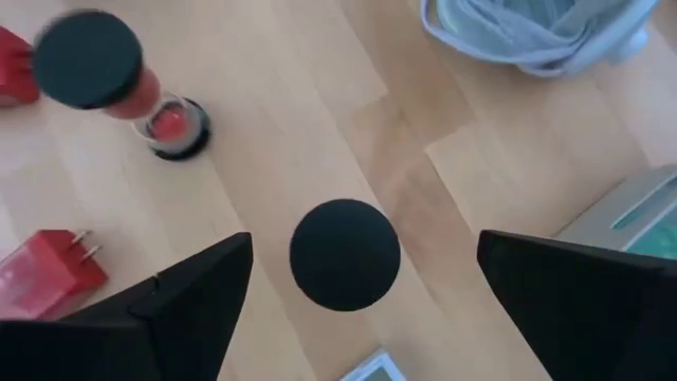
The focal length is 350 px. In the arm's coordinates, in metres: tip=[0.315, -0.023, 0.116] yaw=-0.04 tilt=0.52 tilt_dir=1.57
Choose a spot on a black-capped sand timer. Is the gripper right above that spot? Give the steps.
Black-capped sand timer: pixel (346, 254)
Where the gripper would land: (364, 247)
Error right in the picture ≈ -0.007 m
Error up in the picture ≈ -0.003 m
Picture right, in the arm's axes = (cos(yaw), sin(yaw)) = (cos(-0.04), sin(-0.04)) = (0.999, -0.040)
Picture up, in the arm's axes = (-sin(yaw), cos(yaw)) = (0.040, 0.999)
Move = error right × picture right + error up × picture up = -0.007 × (0.999, -0.040) + (-0.003) × (0.040, 0.999) = (-0.007, -0.003) m
New position = tip + move = (0.315, -0.023) + (-0.007, -0.003) = (0.308, -0.026) m
Length of the move = √((-0.007)² + (-0.003)²) = 0.008 m
Lined up (within 0.02 m)? 0.008 < 0.02, so yes
